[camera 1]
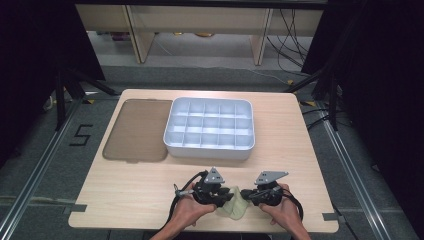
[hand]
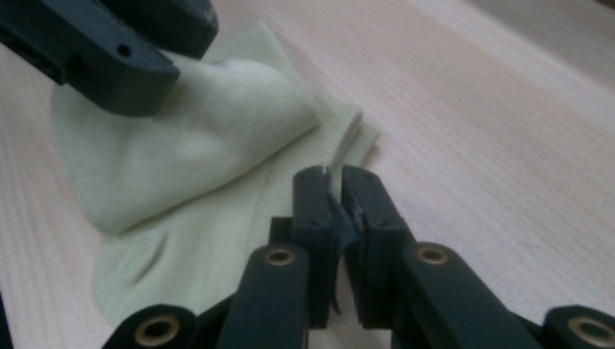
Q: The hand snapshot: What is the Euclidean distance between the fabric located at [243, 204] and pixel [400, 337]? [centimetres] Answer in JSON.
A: {"result_cm": 5.9}
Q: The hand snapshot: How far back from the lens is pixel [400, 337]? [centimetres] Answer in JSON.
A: {"result_cm": 6.8}
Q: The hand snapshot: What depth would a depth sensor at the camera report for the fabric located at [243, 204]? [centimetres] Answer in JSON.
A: {"result_cm": 11.0}
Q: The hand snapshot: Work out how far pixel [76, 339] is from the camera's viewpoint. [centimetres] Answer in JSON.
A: {"result_cm": 11.6}
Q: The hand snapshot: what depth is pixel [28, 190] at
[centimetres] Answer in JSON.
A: {"result_cm": 14.6}
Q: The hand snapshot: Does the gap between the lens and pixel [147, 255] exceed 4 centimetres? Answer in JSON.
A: {"result": true}
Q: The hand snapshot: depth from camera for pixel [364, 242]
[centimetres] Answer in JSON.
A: {"result_cm": 7.1}
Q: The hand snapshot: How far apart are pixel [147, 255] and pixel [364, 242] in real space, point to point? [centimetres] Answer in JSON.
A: {"result_cm": 6.6}
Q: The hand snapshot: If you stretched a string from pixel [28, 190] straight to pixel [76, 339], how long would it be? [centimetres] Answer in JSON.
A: {"result_cm": 6.7}
